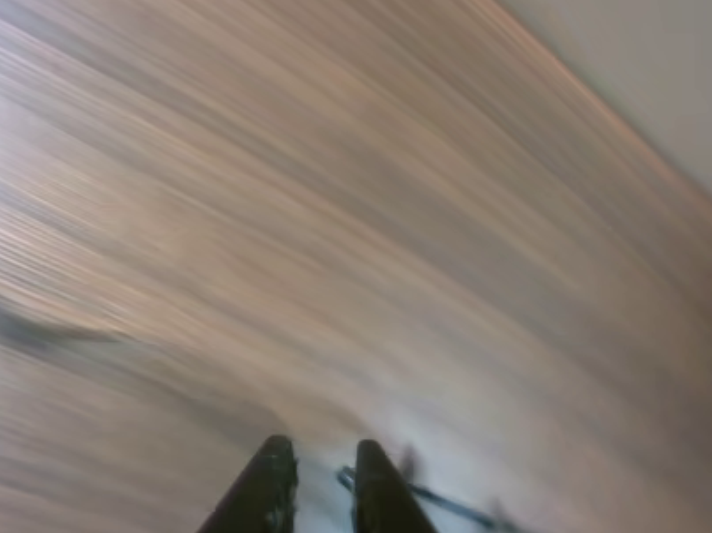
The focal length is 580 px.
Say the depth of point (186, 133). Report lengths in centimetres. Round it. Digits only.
35

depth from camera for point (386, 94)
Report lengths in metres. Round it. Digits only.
0.42

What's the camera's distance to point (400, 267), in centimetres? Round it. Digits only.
42

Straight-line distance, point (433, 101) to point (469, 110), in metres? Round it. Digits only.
0.03

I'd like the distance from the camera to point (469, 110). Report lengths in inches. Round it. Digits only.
18

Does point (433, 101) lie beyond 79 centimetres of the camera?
No.

